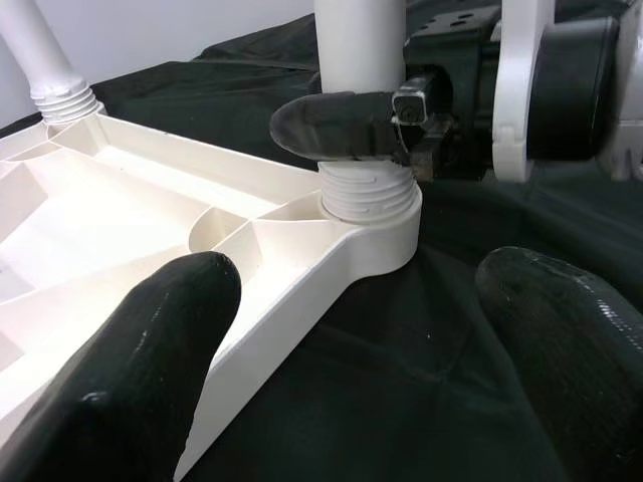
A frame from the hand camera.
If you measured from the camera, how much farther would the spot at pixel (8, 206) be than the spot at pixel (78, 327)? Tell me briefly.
Approximately 7.9 cm.
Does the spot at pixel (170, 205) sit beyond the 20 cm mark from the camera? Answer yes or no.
yes
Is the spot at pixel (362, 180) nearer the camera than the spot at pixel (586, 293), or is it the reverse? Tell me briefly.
the spot at pixel (586, 293)
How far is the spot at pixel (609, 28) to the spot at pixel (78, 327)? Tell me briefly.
Roughly 26.3 cm.
